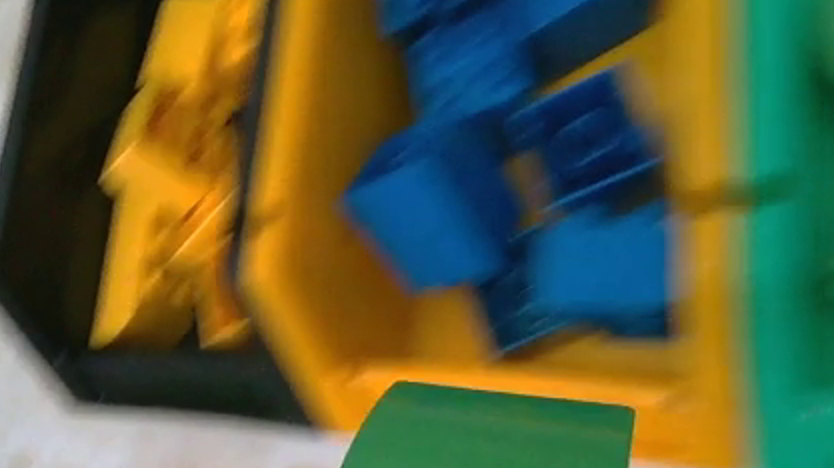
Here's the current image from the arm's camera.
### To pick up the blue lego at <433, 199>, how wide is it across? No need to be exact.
Width-wise, the blue lego at <433, 199> comes in at 4 cm.

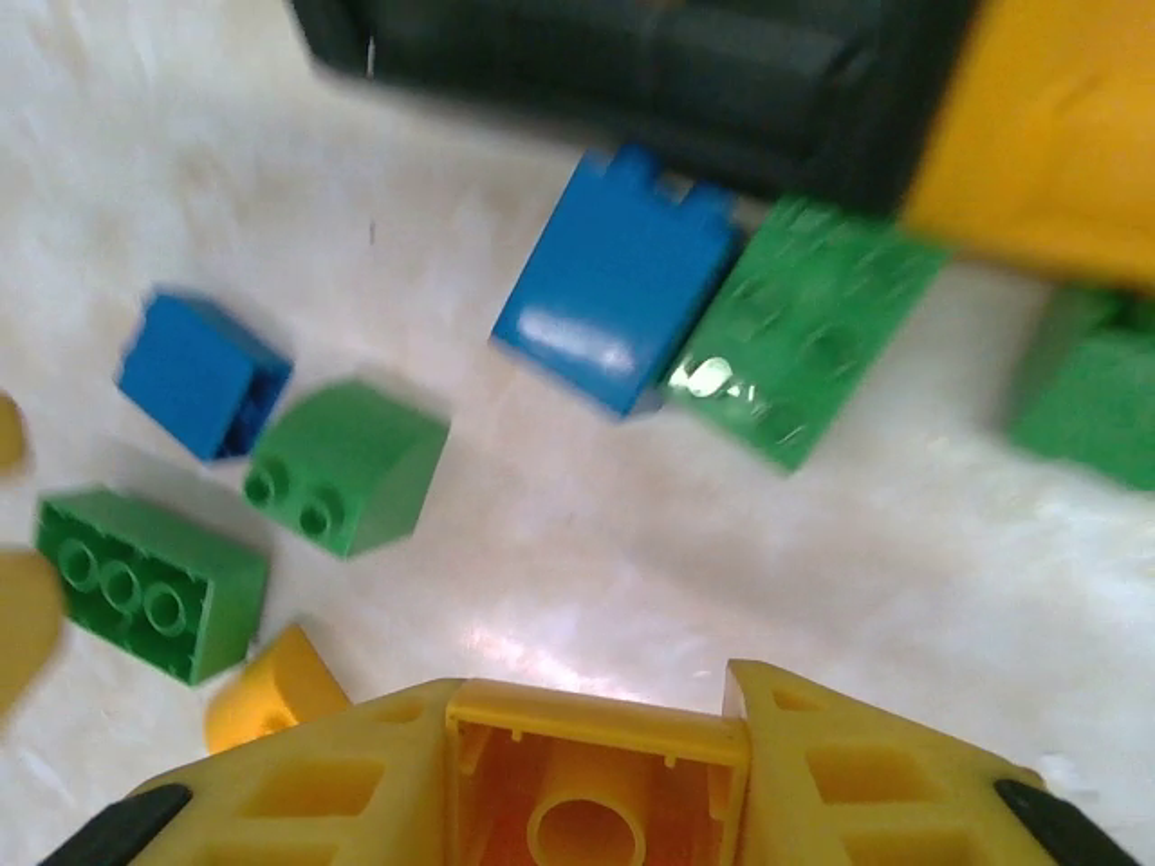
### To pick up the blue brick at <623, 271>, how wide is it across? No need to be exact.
Width-wise, the blue brick at <623, 271> comes in at 3 cm.

